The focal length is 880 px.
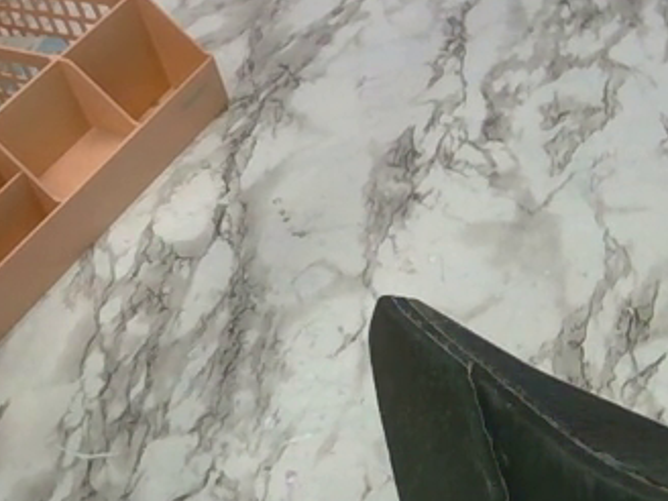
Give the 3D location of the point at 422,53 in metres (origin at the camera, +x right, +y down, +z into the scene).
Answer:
(0.060, -0.140, 0.643)

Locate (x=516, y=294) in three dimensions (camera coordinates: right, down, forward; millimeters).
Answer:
(90, 22, 478)

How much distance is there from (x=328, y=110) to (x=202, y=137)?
9.3 centimetres

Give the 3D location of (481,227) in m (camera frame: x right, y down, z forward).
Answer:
(0.079, -0.014, 0.516)

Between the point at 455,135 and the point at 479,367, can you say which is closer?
the point at 479,367

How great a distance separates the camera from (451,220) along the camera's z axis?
525 mm

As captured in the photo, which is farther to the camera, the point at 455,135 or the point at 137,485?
the point at 455,135

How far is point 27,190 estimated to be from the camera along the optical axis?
21.60 inches

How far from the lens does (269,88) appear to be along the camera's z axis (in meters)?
0.66

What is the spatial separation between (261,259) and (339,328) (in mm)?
76

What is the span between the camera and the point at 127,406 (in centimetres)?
47.7

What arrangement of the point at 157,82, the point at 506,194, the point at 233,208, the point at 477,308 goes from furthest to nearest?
the point at 157,82 → the point at 233,208 → the point at 506,194 → the point at 477,308

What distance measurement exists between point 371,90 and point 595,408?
53.8cm

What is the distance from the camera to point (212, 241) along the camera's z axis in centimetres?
55.4

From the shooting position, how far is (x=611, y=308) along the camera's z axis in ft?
1.51

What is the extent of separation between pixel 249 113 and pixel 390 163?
128mm

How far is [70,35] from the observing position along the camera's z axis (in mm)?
706

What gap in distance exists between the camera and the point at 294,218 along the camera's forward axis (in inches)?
21.73

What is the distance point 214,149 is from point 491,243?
0.700 ft

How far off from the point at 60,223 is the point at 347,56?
25.2cm

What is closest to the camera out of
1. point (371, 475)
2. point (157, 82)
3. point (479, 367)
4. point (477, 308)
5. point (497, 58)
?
point (479, 367)

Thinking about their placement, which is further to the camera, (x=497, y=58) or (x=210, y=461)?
(x=497, y=58)

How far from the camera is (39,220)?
22.18 inches
